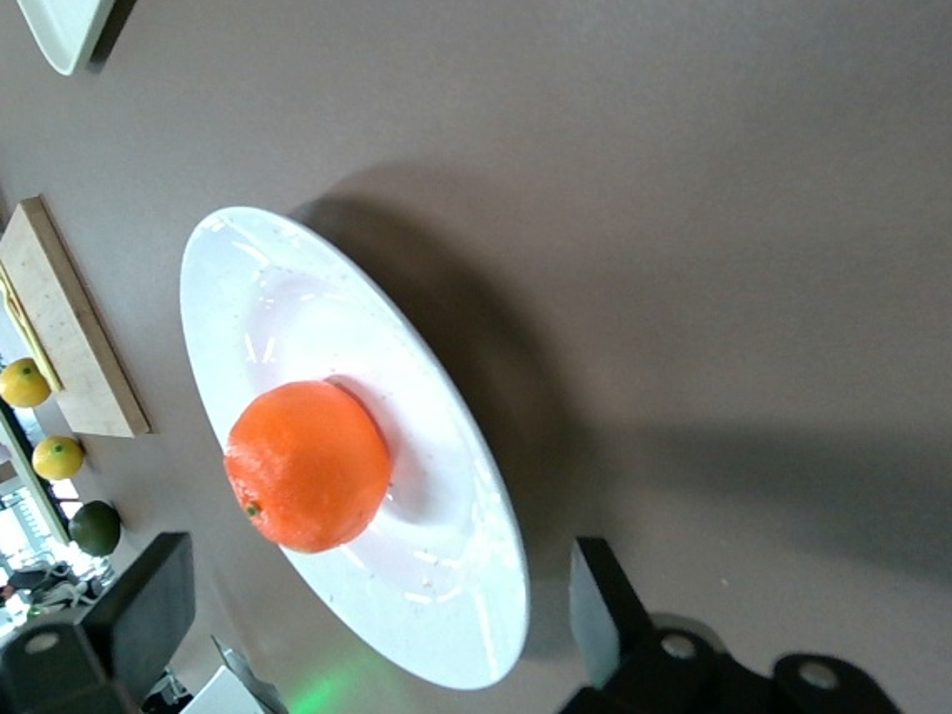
Cropping away the half of the image with the part of the plate at (280, 309), which half would be kept, left or right? Right
Which way should the plate at (280, 309) be pushed to move it toward the nearest side edge of the photo, right or left? Left
